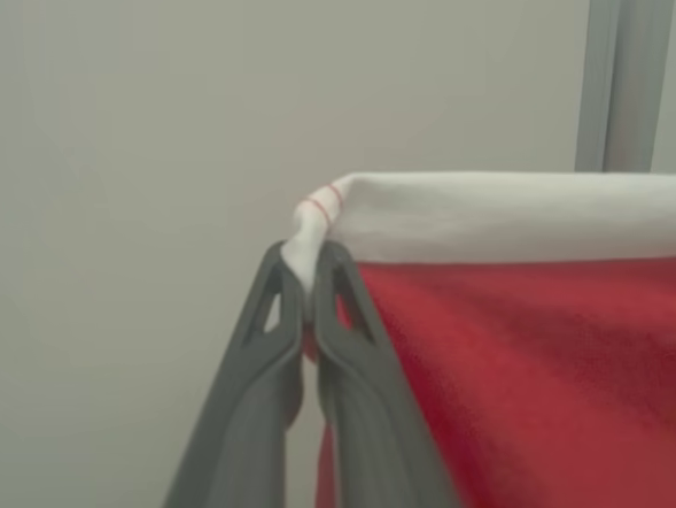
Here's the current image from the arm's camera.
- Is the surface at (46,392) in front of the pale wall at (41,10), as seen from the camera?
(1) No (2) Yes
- 1
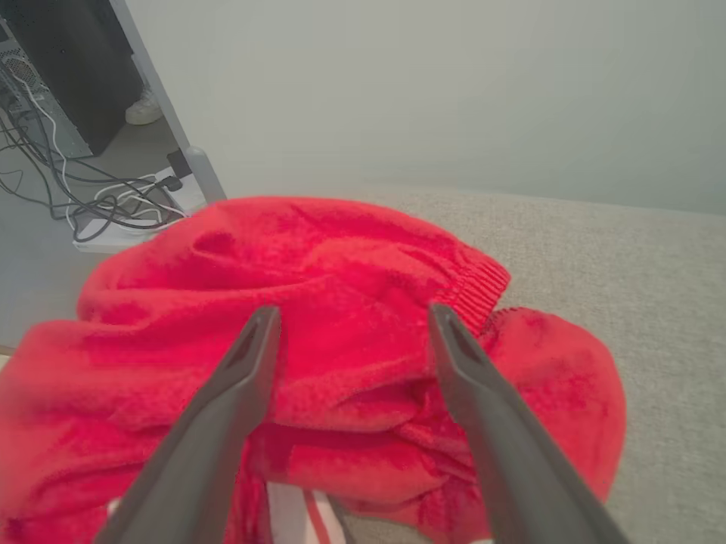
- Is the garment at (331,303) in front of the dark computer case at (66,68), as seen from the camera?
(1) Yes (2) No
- 1
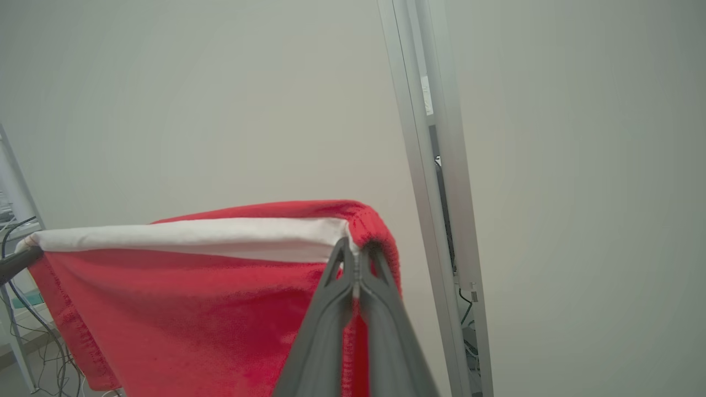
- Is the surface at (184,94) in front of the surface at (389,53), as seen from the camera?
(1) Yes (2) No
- 2
